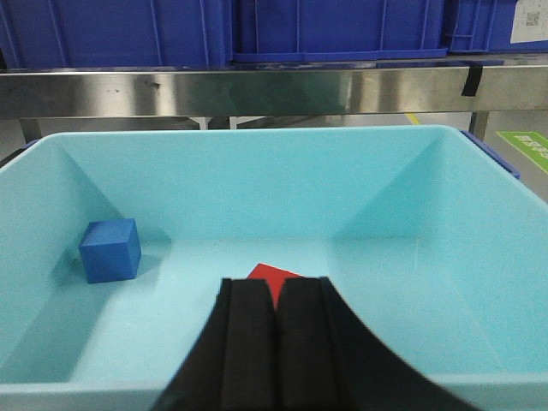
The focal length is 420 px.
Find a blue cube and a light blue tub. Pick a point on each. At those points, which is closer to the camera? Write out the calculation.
Blue cube: at (110, 250), depth ≈ 30.7 cm
Light blue tub: at (480, 215), depth ≈ 27.5 cm
Compare the depths: 27.5 < 30.7
Closer: light blue tub
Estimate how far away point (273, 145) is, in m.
0.331
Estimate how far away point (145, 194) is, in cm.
34.8
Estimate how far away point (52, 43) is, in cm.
62.5
